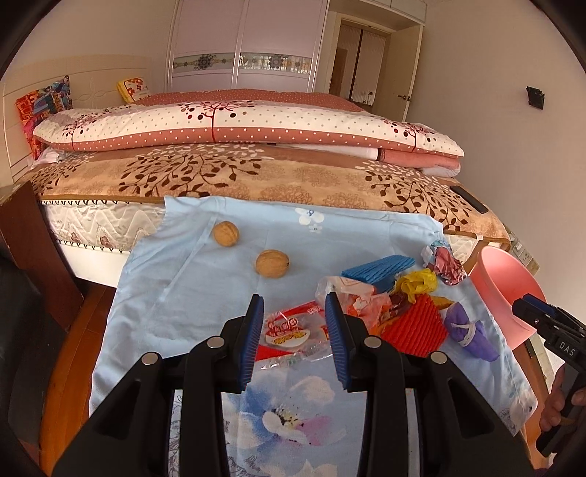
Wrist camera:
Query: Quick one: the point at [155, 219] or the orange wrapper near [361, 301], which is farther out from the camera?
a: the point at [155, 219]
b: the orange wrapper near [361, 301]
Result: a
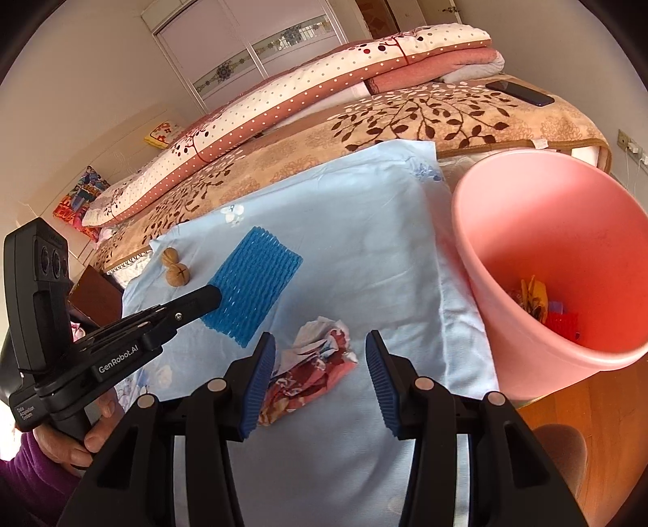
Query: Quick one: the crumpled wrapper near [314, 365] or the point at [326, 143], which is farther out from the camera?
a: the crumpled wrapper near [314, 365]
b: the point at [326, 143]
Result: b
